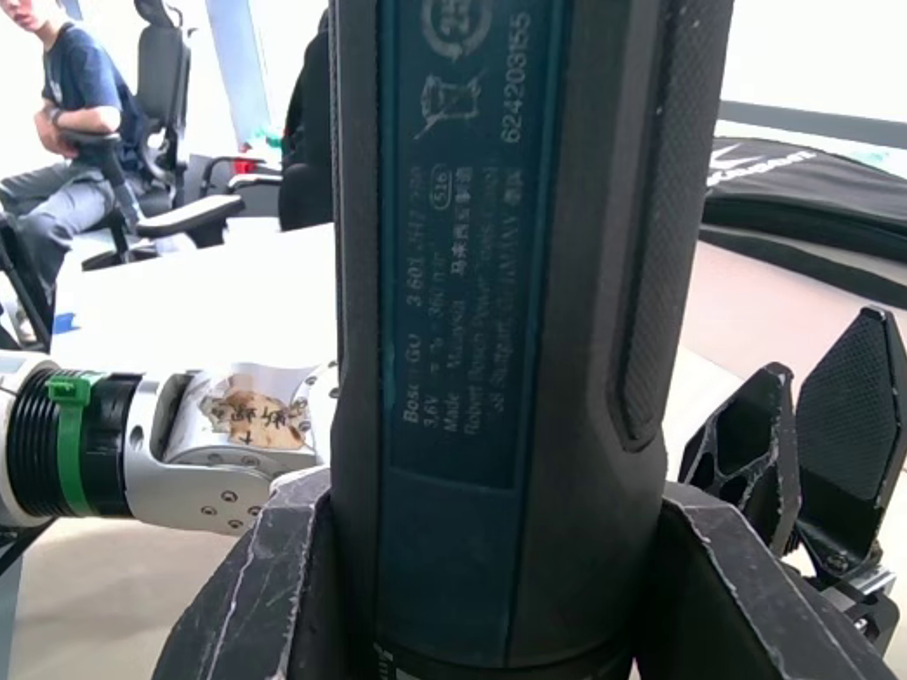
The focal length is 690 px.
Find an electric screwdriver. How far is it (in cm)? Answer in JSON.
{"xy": [522, 140], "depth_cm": 5.7}
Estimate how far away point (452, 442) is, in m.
0.07
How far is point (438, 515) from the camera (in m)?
0.07
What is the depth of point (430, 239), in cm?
6.1
